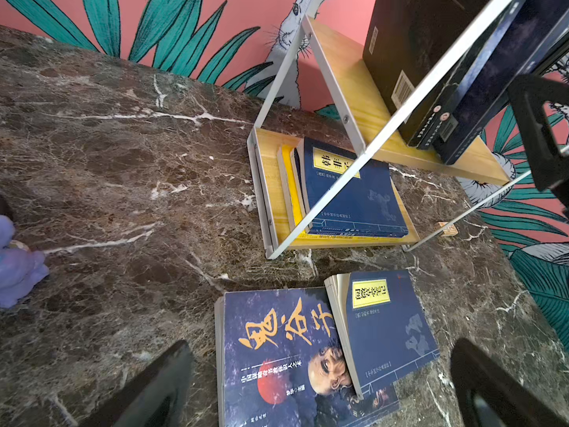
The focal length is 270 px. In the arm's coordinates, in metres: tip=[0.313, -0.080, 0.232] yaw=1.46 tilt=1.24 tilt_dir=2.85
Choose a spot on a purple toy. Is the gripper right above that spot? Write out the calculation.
Purple toy: at (6, 272)
Going straight down, the gripper lands at: (200, 417)
Offset right in the image ≈ -0.162 m
Offset up in the image ≈ 0.067 m
Image right, in the arm's axes = (cos(yaw), sin(yaw)) = (cos(1.46), sin(1.46)) = (0.111, 0.994)
Image up, in the arm's axes = (-sin(yaw), cos(yaw)) = (-0.994, 0.111)
Move = offset right · image right + offset up · image up = -0.162 · (0.111, 0.994) + 0.067 · (-0.994, 0.111) = (-0.085, -0.154) m
Goal = tip + move = (0.313, -0.080) + (-0.085, -0.154) = (0.228, -0.234) m
Length of the move = √((-0.085)² + (-0.154)²) = 0.176 m
Lined up (within 0.02 m)? 0.176 ≥ 0.02, so no
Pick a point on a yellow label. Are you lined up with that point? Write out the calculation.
Yellow label: at (370, 291)
Going straight down, the gripper lands at: (200, 417)
Offset right in the image ≈ 0.185 m
Offset up in the image ≈ 0.136 m
Image right, in the arm's axes = (cos(yaw), sin(yaw)) = (cos(1.46), sin(1.46)) = (0.111, 0.994)
Image up, in the arm's axes = (-sin(yaw), cos(yaw)) = (-0.994, 0.111)
Move = offset right · image right + offset up · image up = 0.185 · (0.111, 0.994) + 0.136 · (-0.994, 0.111) = (-0.115, 0.199) m
Goal = tip + move = (0.313, -0.080) + (-0.115, 0.199) = (0.198, 0.119) m
Length of the move = √((-0.115)² + 0.199²) = 0.230 m
Lined up (within 0.02 m)? 0.230 ≥ 0.02, so no
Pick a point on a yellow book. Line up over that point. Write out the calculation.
Yellow book: at (284, 153)
Going straight down, the gripper lands at: (200, 417)
Offset right in the image ≈ 0.027 m
Offset up in the image ≈ 0.296 m
Image right, in the arm's axes = (cos(yaw), sin(yaw)) = (cos(1.46), sin(1.46)) = (0.111, 0.994)
Image up, in the arm's axes = (-sin(yaw), cos(yaw)) = (-0.994, 0.111)
Move = offset right · image right + offset up · image up = 0.027 · (0.111, 0.994) + 0.296 · (-0.994, 0.111) = (-0.291, 0.060) m
Goal = tip + move = (0.313, -0.080) + (-0.291, 0.060) = (0.022, -0.020) m
Length of the move = √((-0.291)² + 0.060²) = 0.297 m
Lined up already (within 0.02 m)? 0.297 ≥ 0.02, so no
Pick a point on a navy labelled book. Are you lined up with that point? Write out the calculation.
Navy labelled book: at (388, 344)
Going straight down, the gripper lands at: (200, 417)
Offset right in the image ≈ 0.216 m
Offset up in the image ≈ 0.078 m
Image right, in the arm's axes = (cos(yaw), sin(yaw)) = (cos(1.46), sin(1.46)) = (0.111, 0.994)
Image up, in the arm's axes = (-sin(yaw), cos(yaw)) = (-0.994, 0.111)
Move = offset right · image right + offset up · image up = 0.216 · (0.111, 0.994) + 0.078 · (-0.994, 0.111) = (-0.054, 0.223) m
Goal = tip + move = (0.313, -0.080) + (-0.054, 0.223) = (0.259, 0.143) m
Length of the move = √((-0.054)² + 0.223²) = 0.229 m
Lined up (within 0.02 m)? 0.229 ≥ 0.02, so no
